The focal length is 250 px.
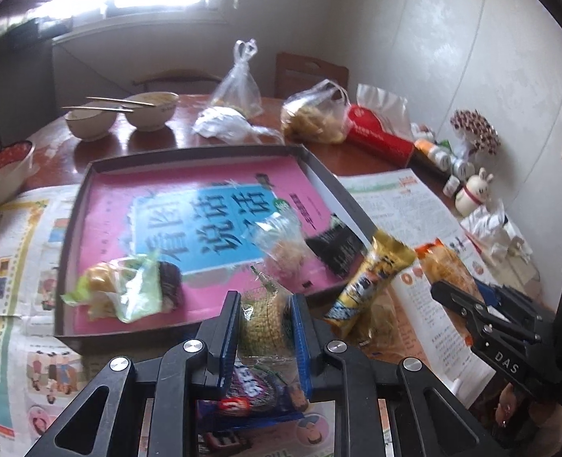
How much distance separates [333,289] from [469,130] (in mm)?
729

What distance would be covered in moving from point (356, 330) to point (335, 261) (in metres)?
0.07

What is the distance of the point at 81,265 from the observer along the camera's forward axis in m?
0.17

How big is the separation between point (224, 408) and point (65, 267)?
0.17 metres

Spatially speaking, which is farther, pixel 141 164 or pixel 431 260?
pixel 141 164

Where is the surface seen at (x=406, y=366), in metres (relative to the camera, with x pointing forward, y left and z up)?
(0.065, -0.042, -0.045)

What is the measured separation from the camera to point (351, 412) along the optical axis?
0.05 metres

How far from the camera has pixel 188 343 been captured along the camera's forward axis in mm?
76

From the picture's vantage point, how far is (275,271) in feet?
0.66

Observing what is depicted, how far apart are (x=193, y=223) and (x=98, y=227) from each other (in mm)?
105

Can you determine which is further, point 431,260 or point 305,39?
point 305,39

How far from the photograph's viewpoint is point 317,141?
492mm

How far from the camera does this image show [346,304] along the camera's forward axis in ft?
0.58

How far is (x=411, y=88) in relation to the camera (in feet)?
2.72

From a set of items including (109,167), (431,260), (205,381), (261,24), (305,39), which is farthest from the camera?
(305,39)

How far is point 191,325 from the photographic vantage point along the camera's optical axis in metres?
0.14

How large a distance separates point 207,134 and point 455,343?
1.546 ft

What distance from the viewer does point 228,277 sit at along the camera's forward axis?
209mm

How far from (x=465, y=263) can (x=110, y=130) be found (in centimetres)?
70.0

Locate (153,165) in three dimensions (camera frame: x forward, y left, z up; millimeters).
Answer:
(283, 163, 83)

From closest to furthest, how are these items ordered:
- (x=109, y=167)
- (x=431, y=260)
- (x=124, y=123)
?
1. (x=431, y=260)
2. (x=109, y=167)
3. (x=124, y=123)

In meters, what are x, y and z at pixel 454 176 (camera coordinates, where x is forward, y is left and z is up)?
(0.492, -0.430, 0.130)
